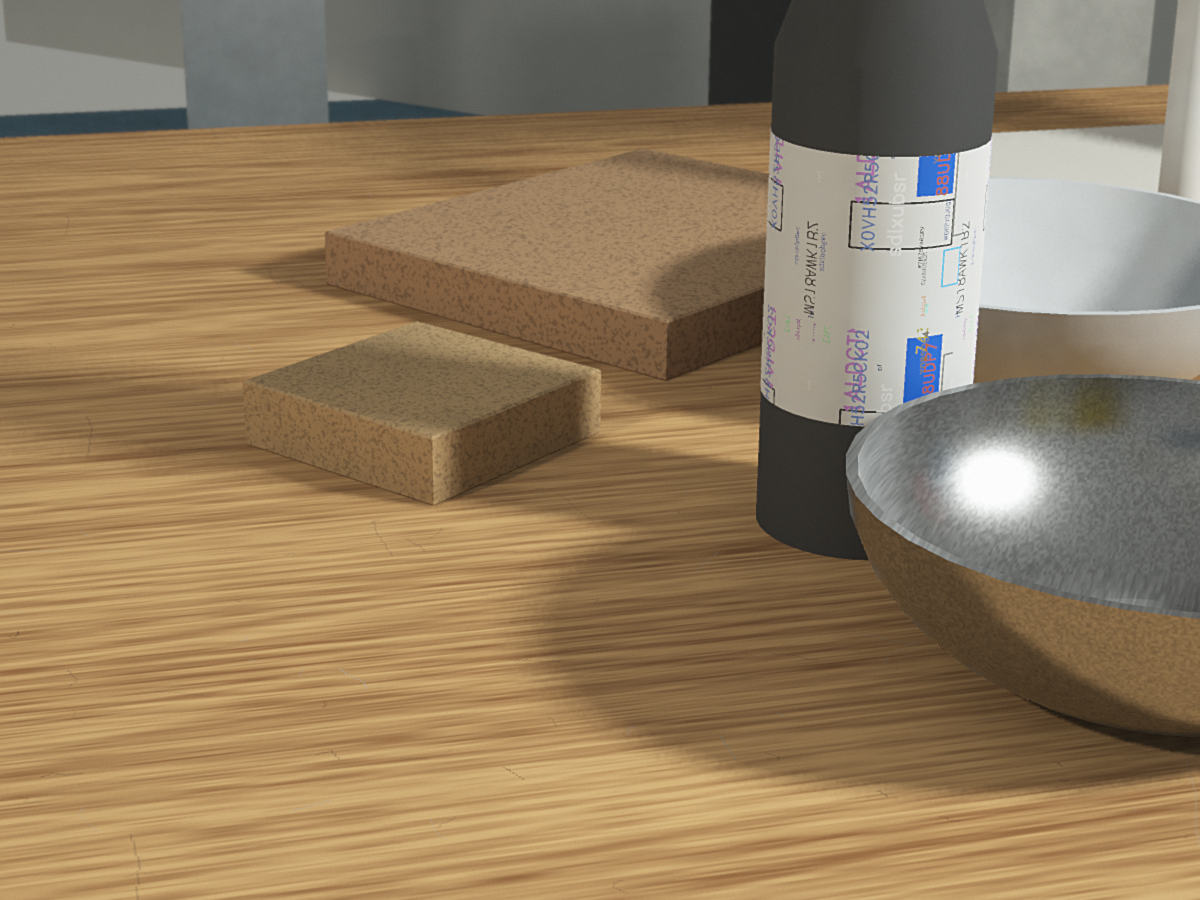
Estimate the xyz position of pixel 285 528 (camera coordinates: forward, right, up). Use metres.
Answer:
(0.608, -0.091, -0.023)

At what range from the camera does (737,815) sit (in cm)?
46.2

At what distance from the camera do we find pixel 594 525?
61.2 cm

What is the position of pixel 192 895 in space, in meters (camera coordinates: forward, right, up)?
(0.431, -0.083, -0.091)

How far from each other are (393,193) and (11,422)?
0.321 metres

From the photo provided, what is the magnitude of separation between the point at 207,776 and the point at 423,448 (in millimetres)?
165

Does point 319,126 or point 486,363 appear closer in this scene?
point 486,363

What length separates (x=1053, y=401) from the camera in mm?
584

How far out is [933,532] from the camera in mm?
559

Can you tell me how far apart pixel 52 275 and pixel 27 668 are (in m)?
0.351

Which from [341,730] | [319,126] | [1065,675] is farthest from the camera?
[319,126]

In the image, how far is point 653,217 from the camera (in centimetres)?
85.0

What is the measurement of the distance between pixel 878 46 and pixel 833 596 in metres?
0.146

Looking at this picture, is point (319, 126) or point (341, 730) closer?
point (341, 730)

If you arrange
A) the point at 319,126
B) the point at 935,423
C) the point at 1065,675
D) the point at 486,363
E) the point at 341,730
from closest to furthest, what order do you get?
the point at 1065,675 → the point at 341,730 → the point at 935,423 → the point at 486,363 → the point at 319,126

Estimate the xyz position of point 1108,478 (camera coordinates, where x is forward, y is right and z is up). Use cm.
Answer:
(58.4, 14.1, -0.8)

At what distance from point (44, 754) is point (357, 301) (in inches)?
14.00

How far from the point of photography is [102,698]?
0.510m

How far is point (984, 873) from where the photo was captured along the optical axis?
44.1cm

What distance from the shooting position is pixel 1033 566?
568 millimetres

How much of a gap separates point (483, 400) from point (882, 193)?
6.02 inches

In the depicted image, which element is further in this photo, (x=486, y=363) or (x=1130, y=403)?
(x=486, y=363)

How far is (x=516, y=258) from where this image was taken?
31.19 inches
